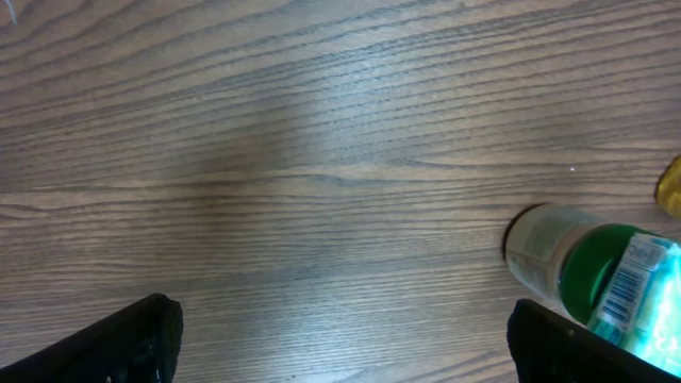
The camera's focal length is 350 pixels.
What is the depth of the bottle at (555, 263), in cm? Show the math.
Real size ≈ 6.1 cm
Endpoints: (535, 292), (590, 215)
Size in pixels = √((590 - 535)² + (292 - 215)²) = 95 px
Depth = focal length × real size / size in pixels = 350 × 6.1 / 95 = 22.5 cm
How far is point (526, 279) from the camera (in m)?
0.24
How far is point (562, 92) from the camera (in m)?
0.25
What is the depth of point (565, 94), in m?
0.25
